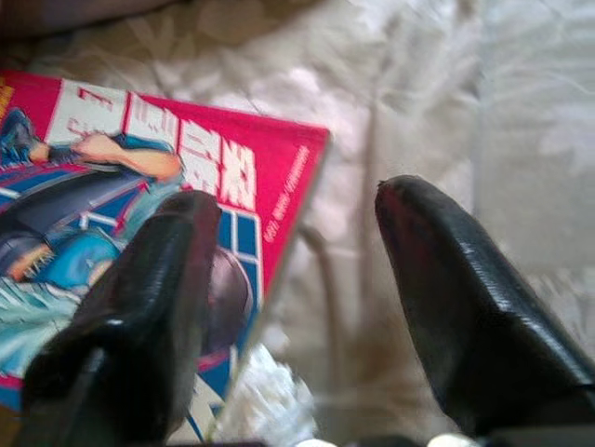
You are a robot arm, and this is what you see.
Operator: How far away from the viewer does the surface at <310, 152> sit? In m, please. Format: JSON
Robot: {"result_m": 0.170}
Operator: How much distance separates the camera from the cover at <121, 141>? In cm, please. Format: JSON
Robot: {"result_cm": 18.8}
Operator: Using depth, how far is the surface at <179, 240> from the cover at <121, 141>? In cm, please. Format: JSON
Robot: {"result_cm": 14.2}
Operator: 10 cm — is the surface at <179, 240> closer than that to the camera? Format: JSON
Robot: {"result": true}
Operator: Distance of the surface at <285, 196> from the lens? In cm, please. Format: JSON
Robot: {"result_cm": 16.1}
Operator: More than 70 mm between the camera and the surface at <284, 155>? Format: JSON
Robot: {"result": true}
